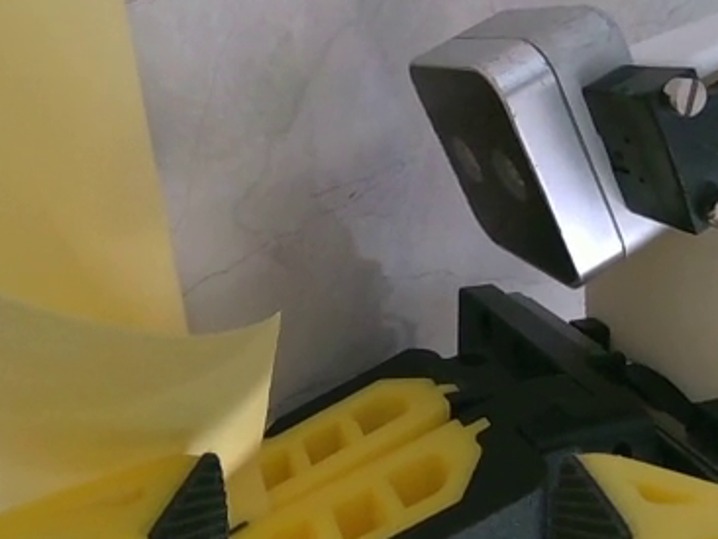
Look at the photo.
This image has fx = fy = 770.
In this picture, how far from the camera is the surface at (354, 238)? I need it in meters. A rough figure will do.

0.17

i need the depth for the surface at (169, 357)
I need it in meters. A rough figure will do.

0.13

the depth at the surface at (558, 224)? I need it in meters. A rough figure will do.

0.12

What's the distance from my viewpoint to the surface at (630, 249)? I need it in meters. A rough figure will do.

0.12

